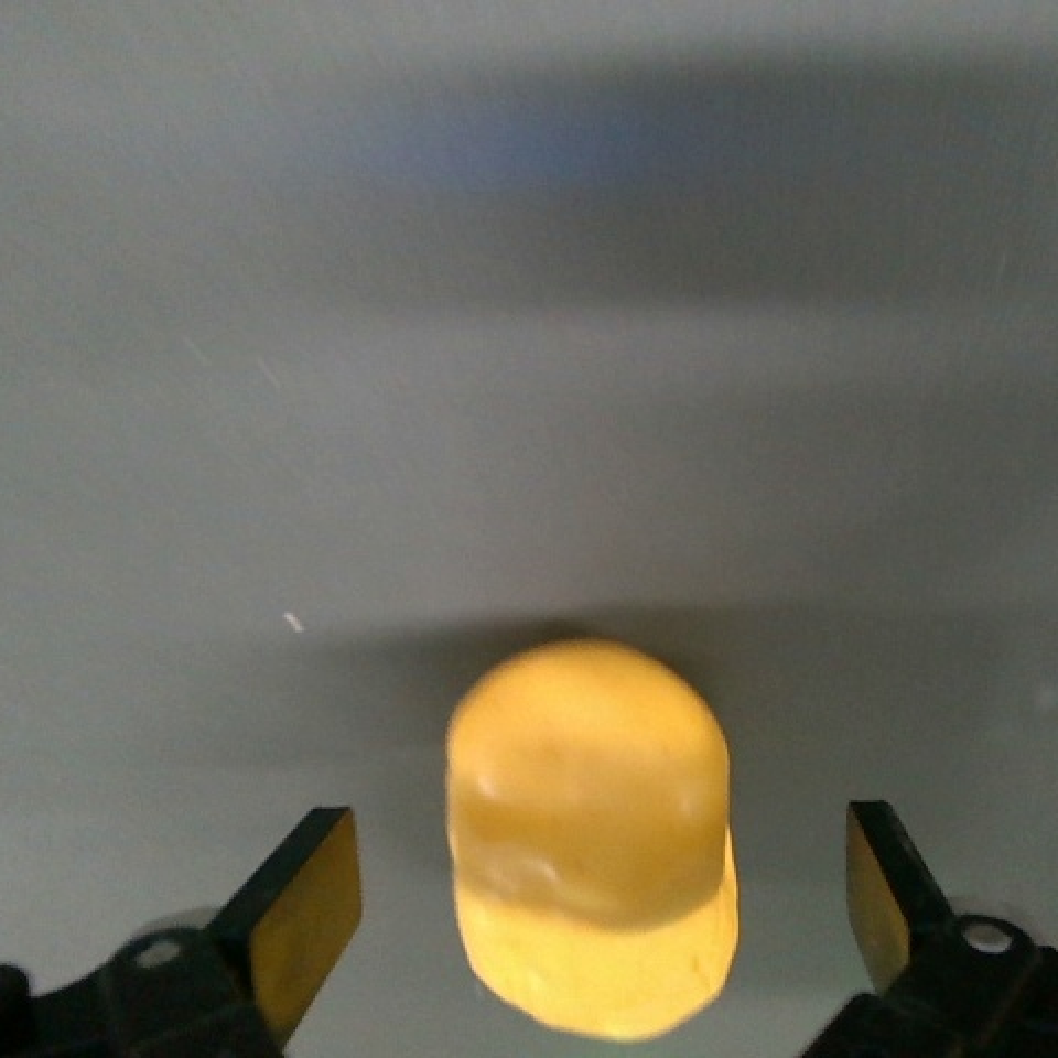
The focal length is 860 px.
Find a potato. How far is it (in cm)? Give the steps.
Position in the image: (589, 865)
Edge pixels: (451, 850), (731, 834)
Size in pixels = √((731 − 451)² + (850 − 834)²) = 280 px
Actual size ≈ 5.3 cm
Distance from the camera = focal length × actual size / size in pixels = 860 × 5.3 / 280 = 16.3 cm
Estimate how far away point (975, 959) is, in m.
0.10
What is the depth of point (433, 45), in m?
0.12
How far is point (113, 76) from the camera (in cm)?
11.9
